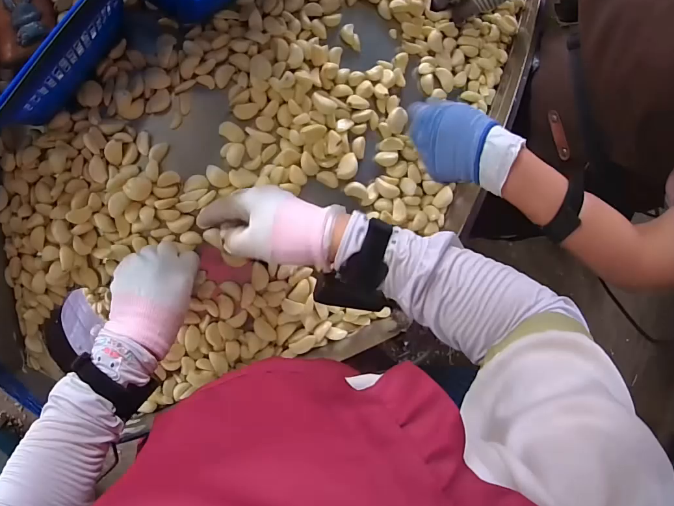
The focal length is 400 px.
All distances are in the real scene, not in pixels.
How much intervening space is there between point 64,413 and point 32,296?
0.20 meters

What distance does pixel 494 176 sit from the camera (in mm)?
373

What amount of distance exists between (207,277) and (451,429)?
0.35 metres

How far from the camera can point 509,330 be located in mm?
318

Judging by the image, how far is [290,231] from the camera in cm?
34.2

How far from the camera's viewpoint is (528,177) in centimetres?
35.5

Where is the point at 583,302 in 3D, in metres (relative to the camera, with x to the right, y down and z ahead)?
(1.359, 0.256, 1.835)

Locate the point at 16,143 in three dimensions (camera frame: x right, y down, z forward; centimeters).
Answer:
(-38.6, -13.9, 35.9)

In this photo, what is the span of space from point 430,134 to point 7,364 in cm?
56.7

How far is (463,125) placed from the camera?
37.8cm

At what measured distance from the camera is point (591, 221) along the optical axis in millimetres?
343

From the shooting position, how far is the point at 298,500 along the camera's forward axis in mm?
159

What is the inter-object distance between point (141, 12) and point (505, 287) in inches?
19.86

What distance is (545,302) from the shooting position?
1.019ft

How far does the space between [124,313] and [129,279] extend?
0.117 feet

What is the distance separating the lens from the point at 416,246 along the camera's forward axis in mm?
343

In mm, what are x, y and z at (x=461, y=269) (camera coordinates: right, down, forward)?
(108, 14, 332)
